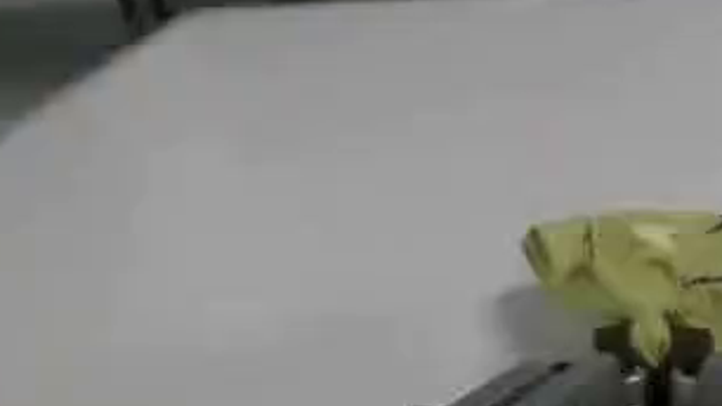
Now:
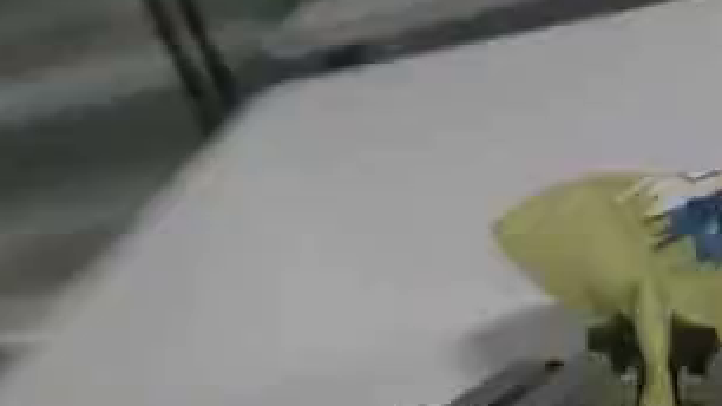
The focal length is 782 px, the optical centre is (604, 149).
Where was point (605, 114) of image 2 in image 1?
[521, 83]
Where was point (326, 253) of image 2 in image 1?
[212, 176]
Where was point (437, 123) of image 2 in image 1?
[355, 69]
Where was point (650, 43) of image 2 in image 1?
[582, 24]
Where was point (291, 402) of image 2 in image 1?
[138, 312]
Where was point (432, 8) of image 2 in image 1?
out of view
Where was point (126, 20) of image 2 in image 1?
out of view
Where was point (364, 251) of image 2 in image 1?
[250, 179]
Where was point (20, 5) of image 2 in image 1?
out of view
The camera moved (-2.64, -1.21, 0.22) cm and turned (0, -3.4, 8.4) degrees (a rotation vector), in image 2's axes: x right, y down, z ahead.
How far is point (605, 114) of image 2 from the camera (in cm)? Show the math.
In image 1: (521, 83)
Lens distortion: small
Without the rotation = (521, 83) rotated by (0, 3.4, -8.4) degrees = (559, 93)
Shift in x = 559 - 605 = -46 px
Pixels from centre = 559 - 604 = -45 px
Depth = (focal length * move right - pixels from centre * move ahead) / shift = (782 * (-2.64) - (-45) * 0.22) / (-46) = (-2064.48 - (-9.9)) / (-46) = -2054.58 / (-46) = 44.7 cm
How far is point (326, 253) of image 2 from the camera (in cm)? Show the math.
In image 1: (212, 176)
Lens distortion: small
Without the rotation = (212, 176) rotated by (0, 3.4, -8.4) degrees = (276, 227)
Shift in x = 276 - 326 = -50 px
Pixels from centre = 276 - 604 = -328 px
Depth = (focal length * move right - pixels from centre * move ahead) / shift = (782 * (-2.64) - (-328) * 0.22) / (-50) = (-2064.48 - (-72.16)) / (-50) = -1992.32 / (-50) = 39.8 cm
